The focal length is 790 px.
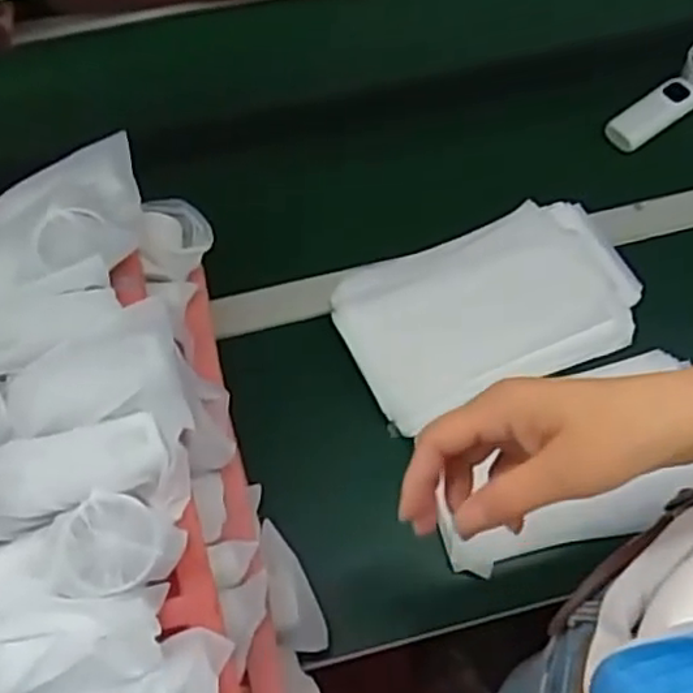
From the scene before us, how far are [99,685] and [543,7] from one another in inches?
40.06

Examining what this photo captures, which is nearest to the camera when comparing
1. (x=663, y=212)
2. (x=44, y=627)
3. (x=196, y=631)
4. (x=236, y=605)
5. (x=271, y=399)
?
(x=44, y=627)

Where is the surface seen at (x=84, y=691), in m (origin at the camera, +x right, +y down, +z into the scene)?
(-0.140, 0.184, 0.419)

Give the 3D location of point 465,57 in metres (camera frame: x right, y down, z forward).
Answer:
(0.164, -0.401, 1.098)

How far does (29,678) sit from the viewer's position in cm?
39.8

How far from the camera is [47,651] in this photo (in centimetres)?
40.4

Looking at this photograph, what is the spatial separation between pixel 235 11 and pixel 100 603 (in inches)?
29.19

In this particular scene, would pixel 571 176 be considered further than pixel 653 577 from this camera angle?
Yes

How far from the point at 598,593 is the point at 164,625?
0.859 ft

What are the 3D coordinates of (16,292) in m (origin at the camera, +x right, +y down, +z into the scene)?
(-0.219, -0.036, 0.509)

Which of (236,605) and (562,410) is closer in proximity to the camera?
(562,410)

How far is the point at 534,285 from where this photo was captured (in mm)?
749

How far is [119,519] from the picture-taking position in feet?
1.42

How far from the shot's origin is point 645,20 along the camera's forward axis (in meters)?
1.18

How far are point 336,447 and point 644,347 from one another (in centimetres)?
29.9

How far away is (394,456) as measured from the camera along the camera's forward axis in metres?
0.69

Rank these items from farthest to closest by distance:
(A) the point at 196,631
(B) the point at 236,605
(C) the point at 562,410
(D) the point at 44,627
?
(B) the point at 236,605, (A) the point at 196,631, (D) the point at 44,627, (C) the point at 562,410

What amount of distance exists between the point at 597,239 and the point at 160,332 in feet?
1.55

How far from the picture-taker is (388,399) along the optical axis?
0.70m

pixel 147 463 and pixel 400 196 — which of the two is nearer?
pixel 147 463

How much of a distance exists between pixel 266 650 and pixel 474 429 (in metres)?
0.25

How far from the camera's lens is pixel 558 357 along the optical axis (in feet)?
2.37

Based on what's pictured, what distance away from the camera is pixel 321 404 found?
70.5cm
